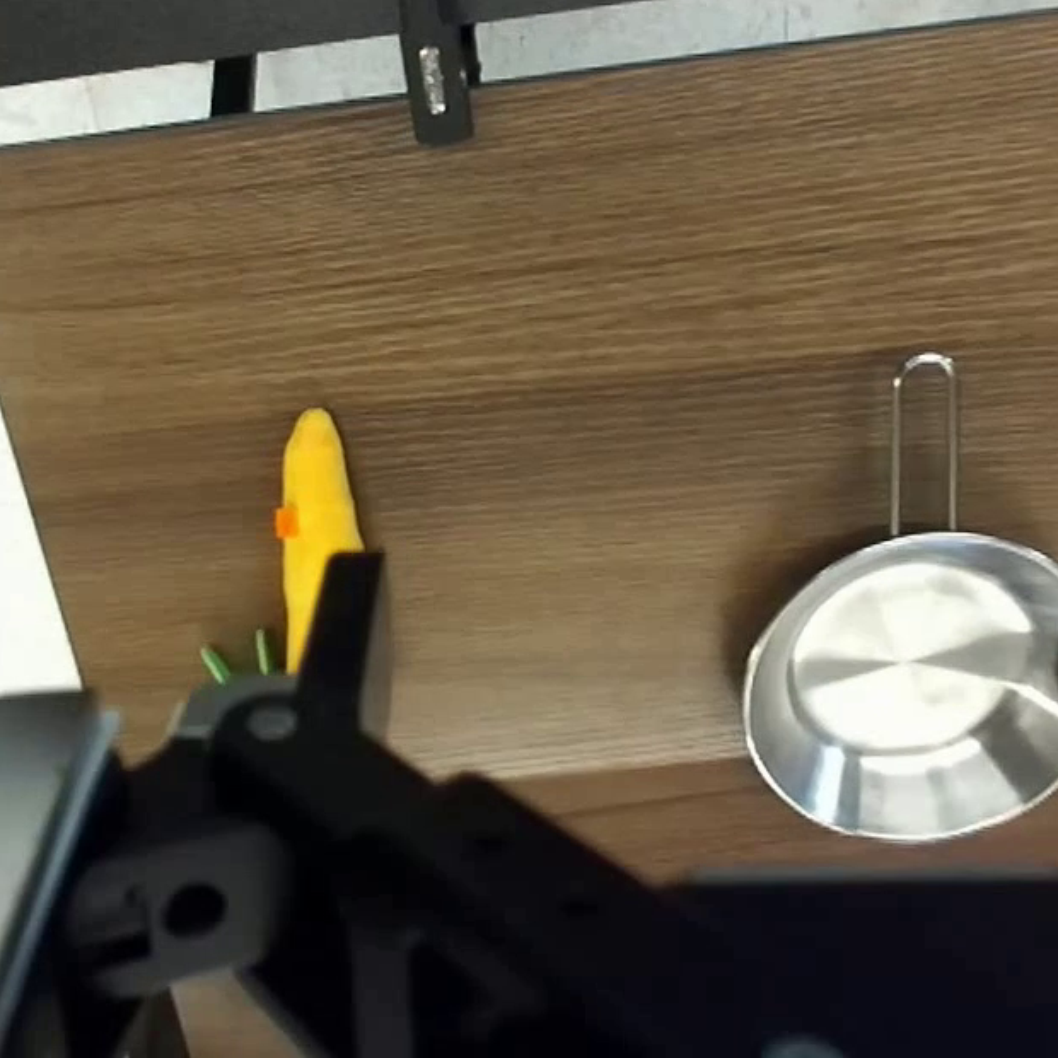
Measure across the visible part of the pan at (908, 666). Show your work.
Physical span ~ 12.2 cm
Edges: (741, 706), (1036, 549)
Span in pixels = sqrt((1036 - 741)**2 + (706 - 549)**2) = 334 px
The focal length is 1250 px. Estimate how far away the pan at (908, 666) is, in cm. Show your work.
Depth = focal length * physical span / span in pixels = 1250 * 12.2 / 334 = 45.7 cm
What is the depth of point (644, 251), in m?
0.425
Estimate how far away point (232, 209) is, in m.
0.422
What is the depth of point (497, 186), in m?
0.417
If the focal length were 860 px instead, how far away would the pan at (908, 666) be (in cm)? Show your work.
Depth = focal length * physical span / span in pixels = 860 * 12.2 / 334 = 31.4 cm
